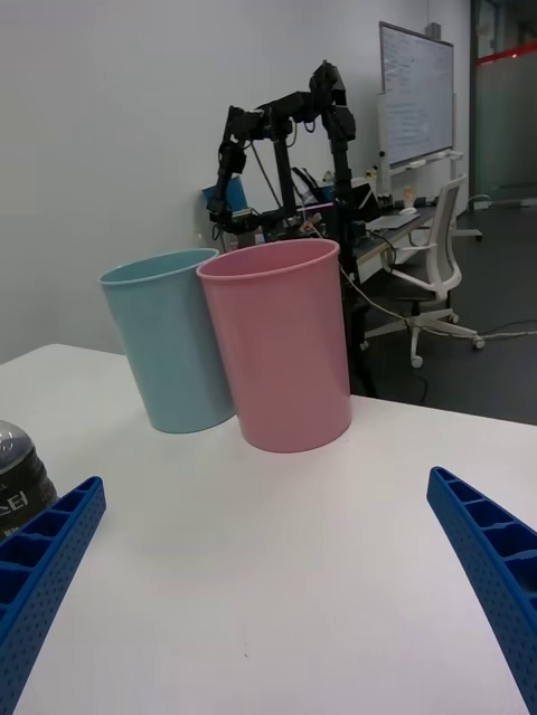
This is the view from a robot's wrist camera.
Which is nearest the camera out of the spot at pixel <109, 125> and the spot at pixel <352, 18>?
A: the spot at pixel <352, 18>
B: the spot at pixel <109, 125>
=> B: the spot at pixel <109, 125>
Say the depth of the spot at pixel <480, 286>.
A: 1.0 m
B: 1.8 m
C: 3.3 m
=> C: 3.3 m
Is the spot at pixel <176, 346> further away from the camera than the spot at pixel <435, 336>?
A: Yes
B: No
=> B: No
